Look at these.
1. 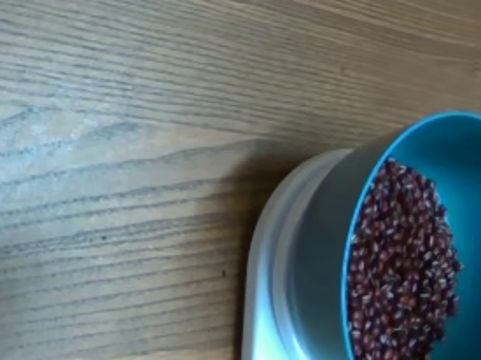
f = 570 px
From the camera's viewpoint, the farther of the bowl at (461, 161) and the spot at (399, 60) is the spot at (399, 60).
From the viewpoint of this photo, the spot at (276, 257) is 302 mm away.
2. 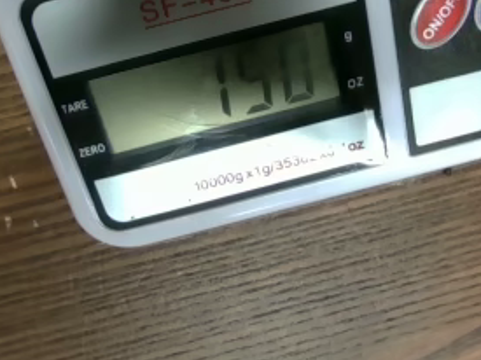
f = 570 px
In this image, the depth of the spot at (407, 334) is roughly 168 mm.
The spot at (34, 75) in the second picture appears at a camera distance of 116 mm.
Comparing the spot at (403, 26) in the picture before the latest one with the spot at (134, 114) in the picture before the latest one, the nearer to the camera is the spot at (134, 114) in the picture before the latest one.
